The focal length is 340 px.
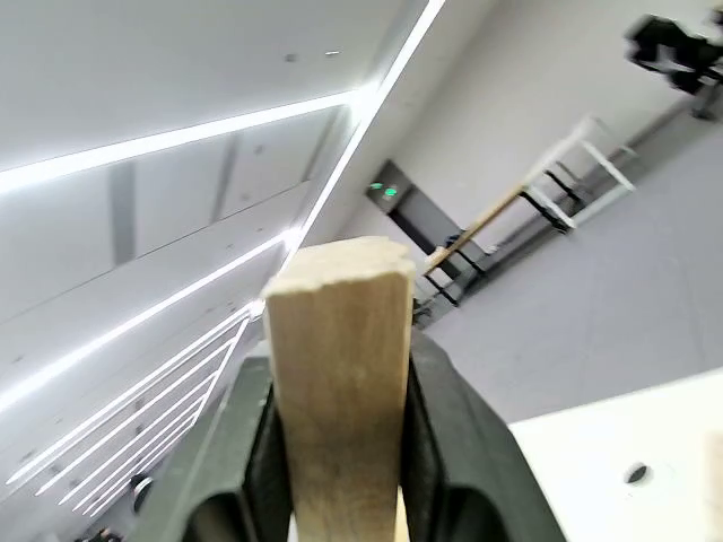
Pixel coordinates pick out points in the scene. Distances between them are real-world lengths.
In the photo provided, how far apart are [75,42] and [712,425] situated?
7.682ft

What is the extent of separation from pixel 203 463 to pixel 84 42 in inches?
88.08

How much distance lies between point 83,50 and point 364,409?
7.388 feet

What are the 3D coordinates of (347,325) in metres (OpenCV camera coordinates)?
(-0.002, 0.005, 0.060)

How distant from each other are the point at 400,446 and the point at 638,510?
386 mm

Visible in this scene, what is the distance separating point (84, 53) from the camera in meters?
1.55

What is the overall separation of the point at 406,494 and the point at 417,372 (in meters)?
0.03

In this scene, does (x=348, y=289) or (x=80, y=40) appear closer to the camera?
(x=348, y=289)

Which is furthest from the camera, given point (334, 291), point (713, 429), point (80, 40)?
point (80, 40)

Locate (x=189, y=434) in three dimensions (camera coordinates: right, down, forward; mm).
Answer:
(-30, 24, 62)

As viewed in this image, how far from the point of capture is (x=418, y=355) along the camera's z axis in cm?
7.3

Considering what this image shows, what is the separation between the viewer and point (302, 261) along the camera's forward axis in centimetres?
7.1

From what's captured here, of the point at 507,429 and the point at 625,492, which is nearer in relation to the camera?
the point at 507,429

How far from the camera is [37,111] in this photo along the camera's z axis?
157.8 centimetres

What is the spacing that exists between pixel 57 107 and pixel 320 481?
7.636ft

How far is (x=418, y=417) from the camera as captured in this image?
0.06 meters

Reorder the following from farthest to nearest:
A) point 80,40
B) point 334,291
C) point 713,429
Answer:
point 80,40, point 713,429, point 334,291

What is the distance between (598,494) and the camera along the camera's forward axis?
0.36m

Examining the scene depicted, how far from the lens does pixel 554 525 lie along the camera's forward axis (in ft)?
0.16

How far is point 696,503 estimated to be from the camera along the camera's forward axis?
0.28m

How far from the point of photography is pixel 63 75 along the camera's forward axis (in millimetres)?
1552

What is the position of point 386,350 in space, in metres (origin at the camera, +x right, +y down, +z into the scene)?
(0.006, 0.009, 0.062)
